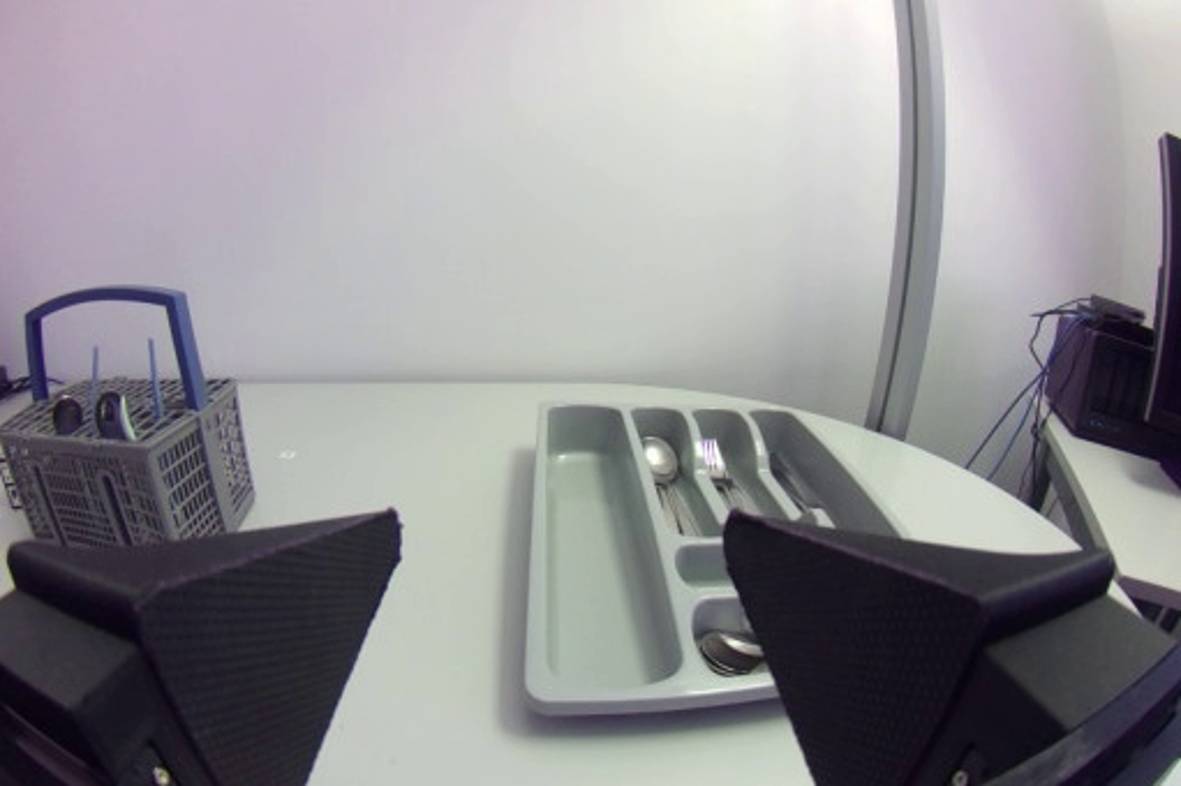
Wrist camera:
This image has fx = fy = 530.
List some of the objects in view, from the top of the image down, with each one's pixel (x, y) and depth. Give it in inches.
1. metal fork: [710, 451], 21.0 in
2. metal spoon: [659, 456], 20.3 in
3. gray cutlery tray: [620, 599], 13.4 in
4. metal spoon: [726, 653], 10.6 in

